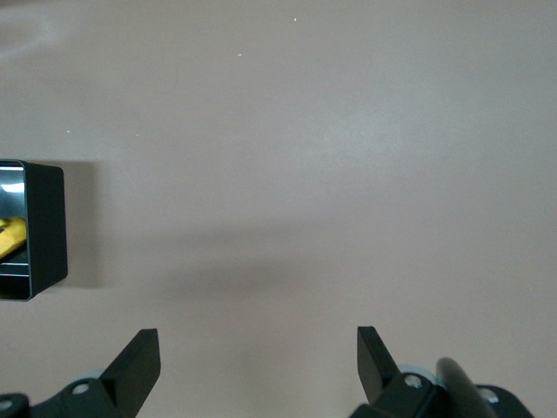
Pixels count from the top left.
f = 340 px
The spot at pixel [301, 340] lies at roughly 25.5 in from the camera.
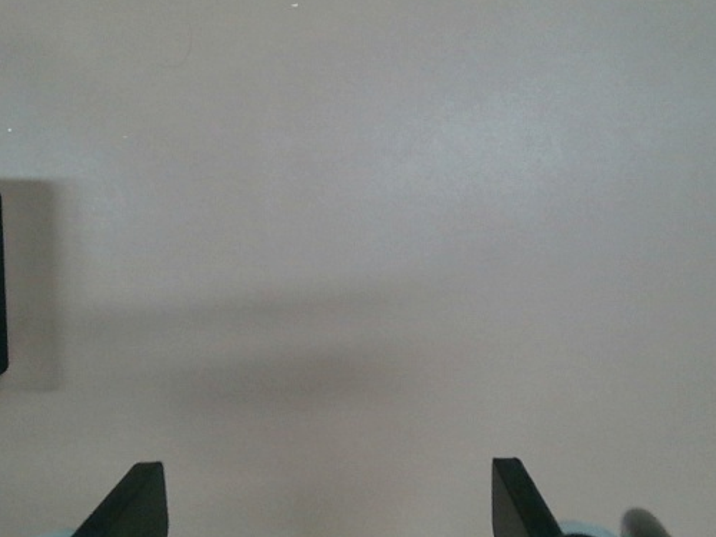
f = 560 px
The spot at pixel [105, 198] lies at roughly 25.3 in from the camera.
